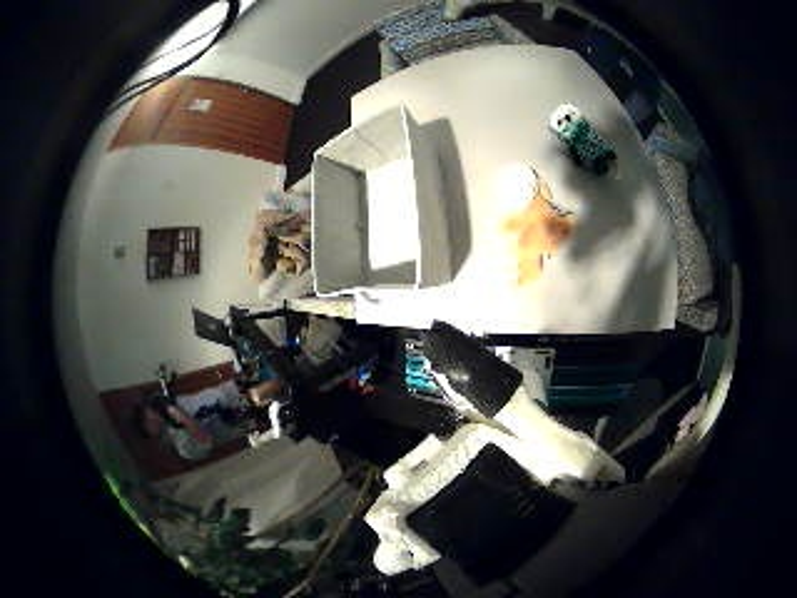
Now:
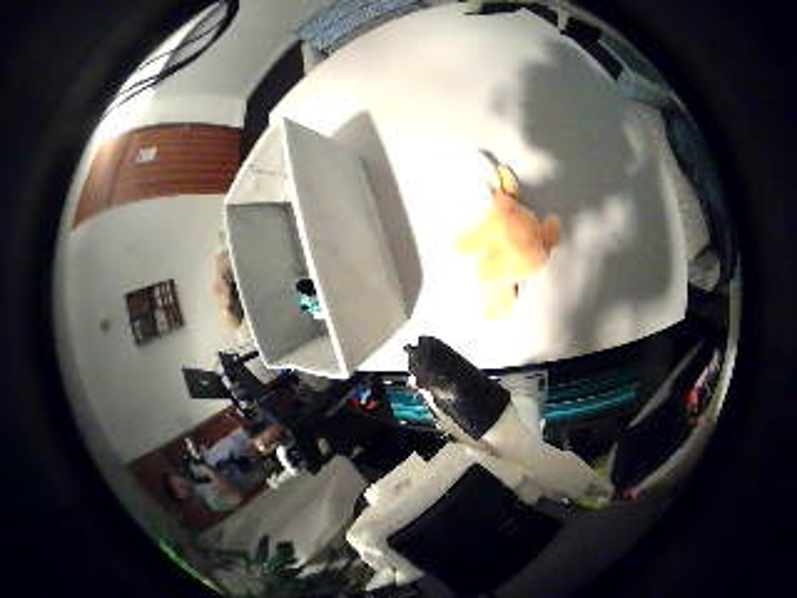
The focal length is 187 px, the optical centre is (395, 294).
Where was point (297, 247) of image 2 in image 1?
[363, 209]
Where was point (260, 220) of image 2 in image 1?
[339, 180]
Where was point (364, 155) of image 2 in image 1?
[440, 150]
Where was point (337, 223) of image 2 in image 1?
[427, 185]
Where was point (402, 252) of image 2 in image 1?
[457, 227]
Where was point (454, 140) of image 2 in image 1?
[511, 156]
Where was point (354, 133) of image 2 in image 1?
[434, 131]
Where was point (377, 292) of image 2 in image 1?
[440, 245]
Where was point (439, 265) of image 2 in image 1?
[485, 240]
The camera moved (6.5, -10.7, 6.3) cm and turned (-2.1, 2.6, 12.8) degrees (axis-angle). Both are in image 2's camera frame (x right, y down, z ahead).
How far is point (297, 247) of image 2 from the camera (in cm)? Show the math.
Same point in image 1: (363, 209)
Lens distortion: too large to triangulate
Depth ~ 39.0 cm
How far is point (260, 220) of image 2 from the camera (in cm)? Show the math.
Same point in image 1: (339, 180)
Lens distortion: too large to triangulate
Depth ~ 32.2 cm
